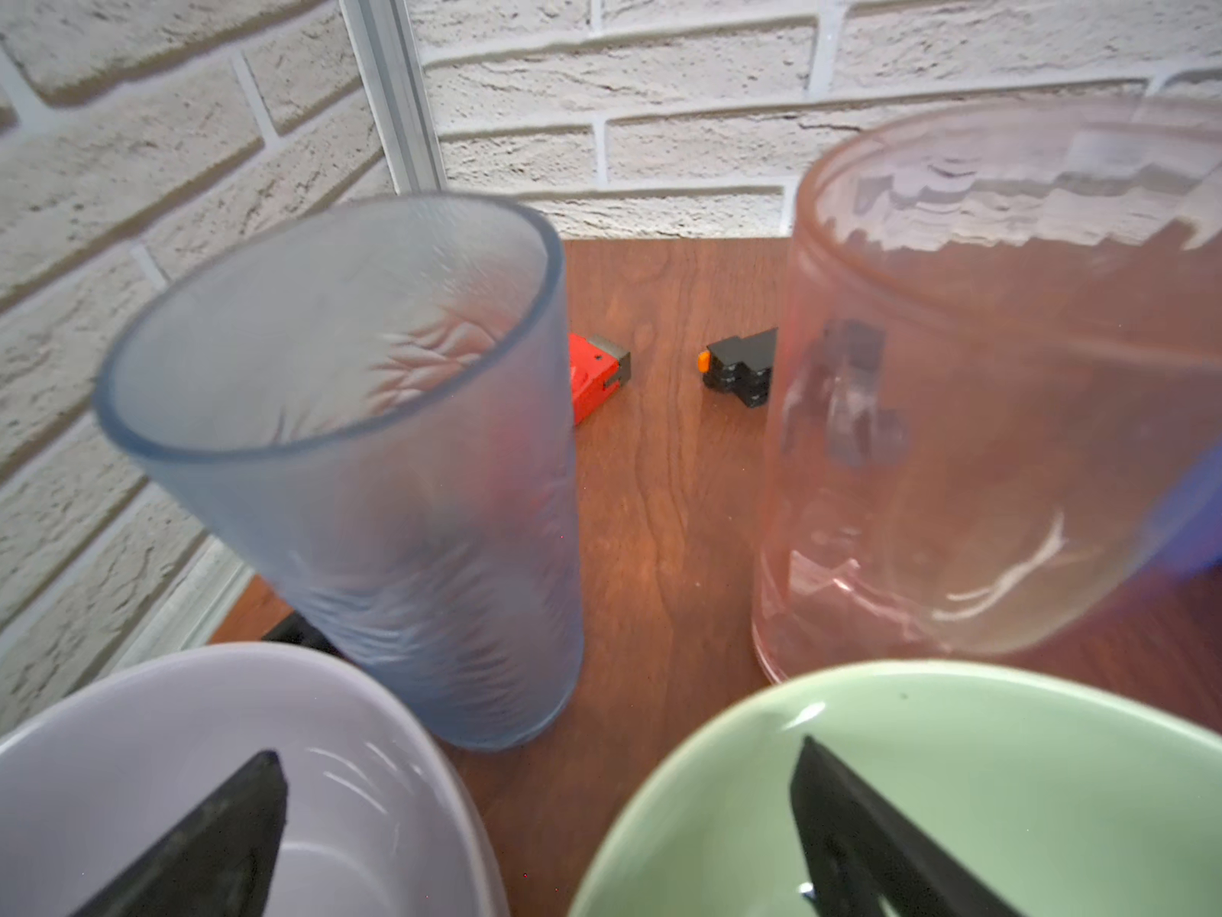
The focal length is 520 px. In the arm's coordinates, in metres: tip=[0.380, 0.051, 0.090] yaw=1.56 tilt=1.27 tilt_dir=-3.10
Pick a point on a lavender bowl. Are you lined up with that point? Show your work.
Lavender bowl: at (121, 738)
Going straight down, the gripper lands at: (581, 864)
Error right in the image ~ -0.108 m
Error up in the image ~ 0.018 m
Image right, in the arm's axes = (cos(yaw), sin(yaw)) = (cos(1.56), sin(1.56)) = (0.011, 1.000)
Image up, in the arm's axes = (-sin(yaw), cos(yaw)) = (-1.000, 0.011)
Move = error right * image right + error up * image up = -0.108 * (0.011, 1.000) + 0.018 * (-1.000, 0.011) = (-0.019, -0.108) m
Target = tip + move = (0.380, 0.051) + (-0.019, -0.108) = (0.361, -0.057) m
Distance to move = sqrt((-0.019)**2 + (-0.108)**2) = 0.110 m
Lined up (within 0.02 m)? 0.110 >= 0.02, so no
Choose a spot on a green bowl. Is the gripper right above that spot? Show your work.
Green bowl: at (1058, 762)
Going straight down, the gripper lands at: (581, 864)
Error right in the image ~ 0.105 m
Error up in the image ~ 0.004 m
Image right, in the arm's axes = (cos(yaw), sin(yaw)) = (cos(1.56), sin(1.56)) = (0.011, 1.000)
Image up, in the arm's axes = (-sin(yaw), cos(yaw)) = (-1.000, 0.011)
Move = error right * image right + error up * image up = 0.105 * (0.011, 1.000) + 0.004 * (-1.000, 0.011) = (-0.003, 0.105) m
Target = tip + move = (0.380, 0.051) + (-0.003, 0.105) = (0.377, 0.156) m
Distance to move = sqrt((-0.003)**2 + 0.105**2) = 0.105 m
Lined up (within 0.02 m)? 0.105 >= 0.02, so no
